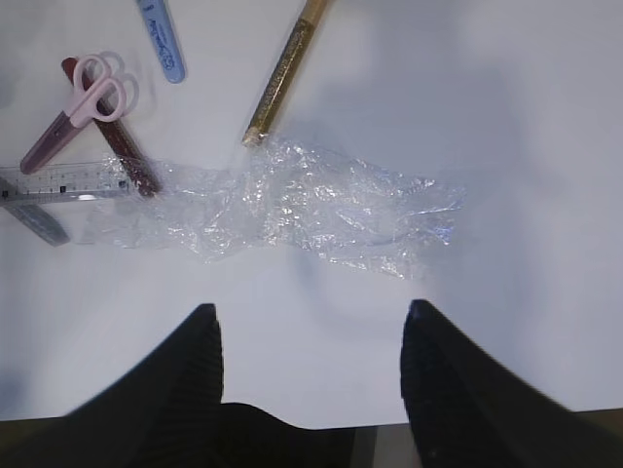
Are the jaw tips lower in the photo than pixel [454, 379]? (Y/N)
N

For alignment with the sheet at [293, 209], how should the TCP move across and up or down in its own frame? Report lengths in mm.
8mm left, 70mm down

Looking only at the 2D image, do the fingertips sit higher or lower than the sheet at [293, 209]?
lower

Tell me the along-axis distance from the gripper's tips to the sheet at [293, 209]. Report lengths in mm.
about 228mm

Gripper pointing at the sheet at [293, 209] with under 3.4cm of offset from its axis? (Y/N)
N

